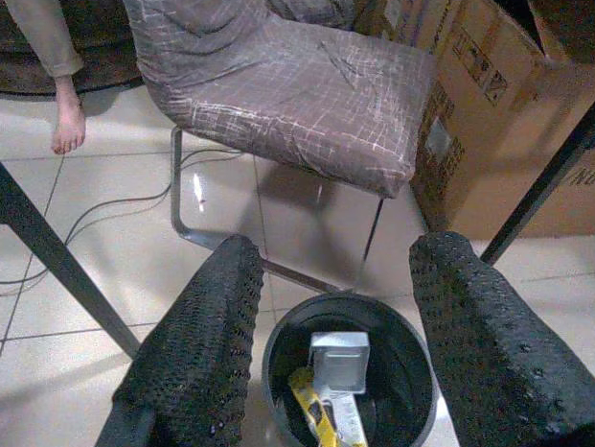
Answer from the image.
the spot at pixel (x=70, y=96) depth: 112.9 cm.
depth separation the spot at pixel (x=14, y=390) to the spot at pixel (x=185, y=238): 22.6 cm.
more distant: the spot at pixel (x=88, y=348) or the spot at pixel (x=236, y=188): The spot at pixel (x=236, y=188).
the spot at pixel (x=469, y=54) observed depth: 83.7 cm.
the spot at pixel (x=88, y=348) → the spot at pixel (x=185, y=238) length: 31.5 cm.
